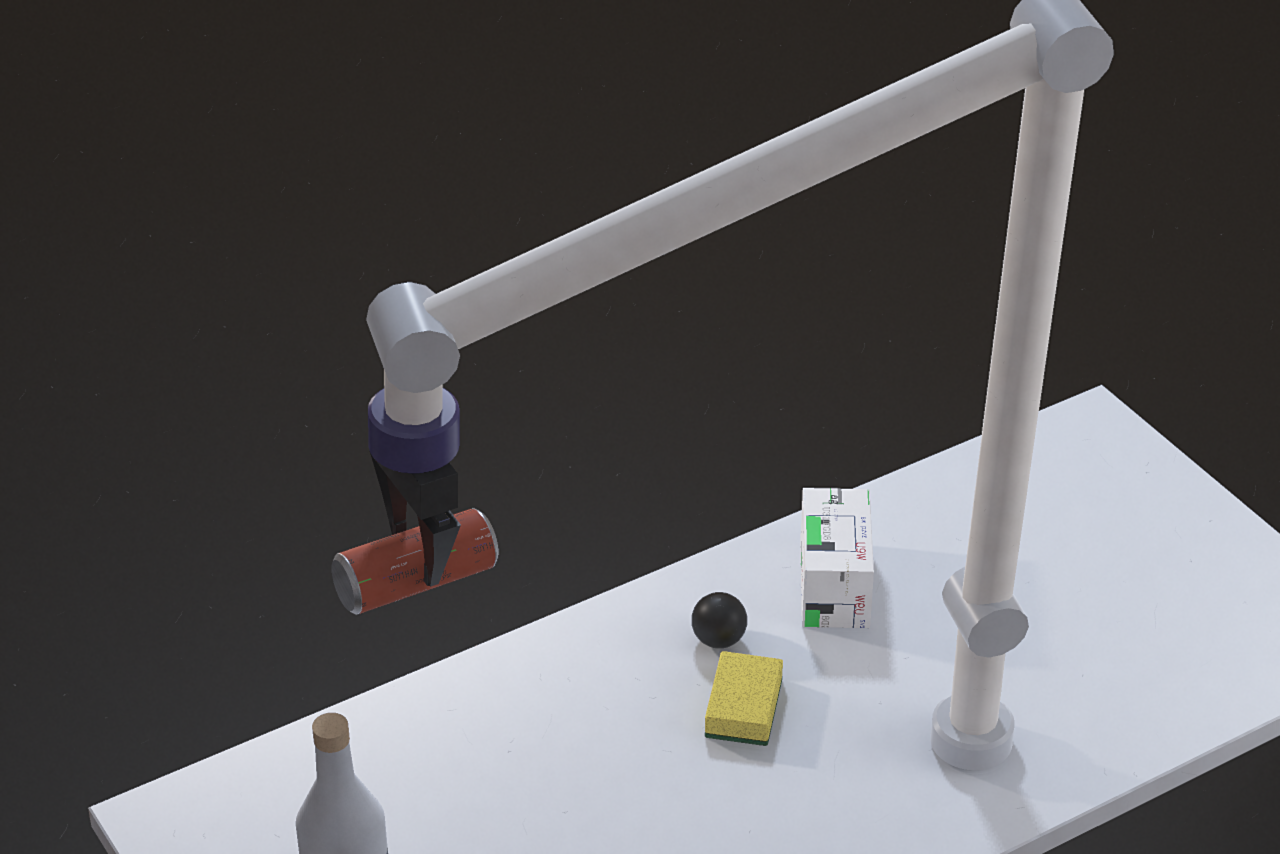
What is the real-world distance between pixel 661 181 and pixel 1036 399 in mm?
2393

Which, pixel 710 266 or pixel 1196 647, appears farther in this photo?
pixel 710 266

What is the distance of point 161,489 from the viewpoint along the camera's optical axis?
410.1 centimetres

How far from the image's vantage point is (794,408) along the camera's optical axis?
13.925 ft

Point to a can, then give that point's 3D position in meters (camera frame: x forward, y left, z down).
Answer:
[404,564], at (2.285, 0.195, 0.114)

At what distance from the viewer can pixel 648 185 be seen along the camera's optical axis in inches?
185.57

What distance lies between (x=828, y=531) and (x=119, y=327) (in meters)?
1.929

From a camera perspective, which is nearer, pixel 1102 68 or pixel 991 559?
pixel 1102 68

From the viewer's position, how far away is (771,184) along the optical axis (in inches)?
84.67

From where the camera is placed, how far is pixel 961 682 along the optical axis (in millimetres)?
2599

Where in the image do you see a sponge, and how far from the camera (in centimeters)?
[743,698], 268.1 centimeters

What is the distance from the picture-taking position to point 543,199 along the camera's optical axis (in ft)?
15.361

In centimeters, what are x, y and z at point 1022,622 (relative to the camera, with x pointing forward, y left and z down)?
(253.6, -35.2, 18.0)

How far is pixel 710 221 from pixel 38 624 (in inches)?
78.46

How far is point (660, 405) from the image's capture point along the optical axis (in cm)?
425.1

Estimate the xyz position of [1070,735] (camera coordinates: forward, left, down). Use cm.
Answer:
(268.1, -41.9, 30.0)

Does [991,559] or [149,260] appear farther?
[149,260]

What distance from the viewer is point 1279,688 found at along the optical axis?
2.730m

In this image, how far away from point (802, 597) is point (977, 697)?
0.263 meters
